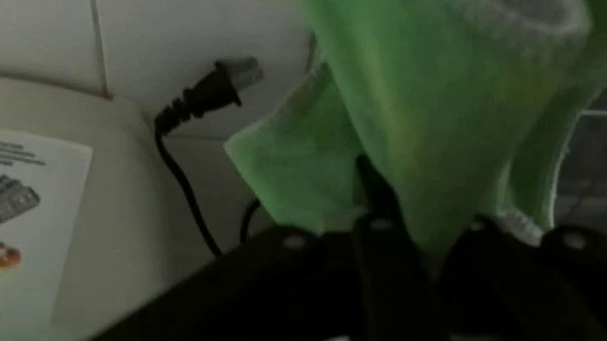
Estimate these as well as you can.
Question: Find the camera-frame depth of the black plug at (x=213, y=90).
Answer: 0.319 metres

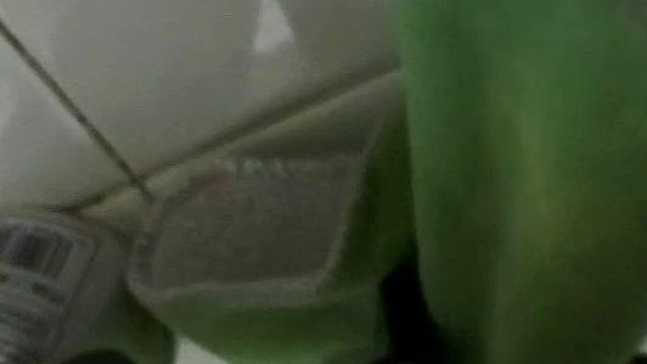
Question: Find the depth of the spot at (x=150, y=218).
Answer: 0.178 metres

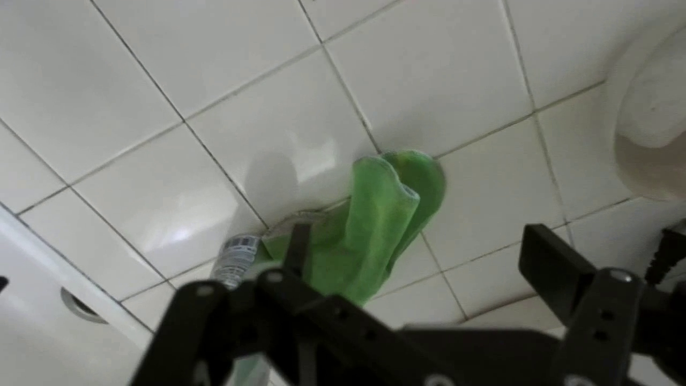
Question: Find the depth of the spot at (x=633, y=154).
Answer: 0.263 metres

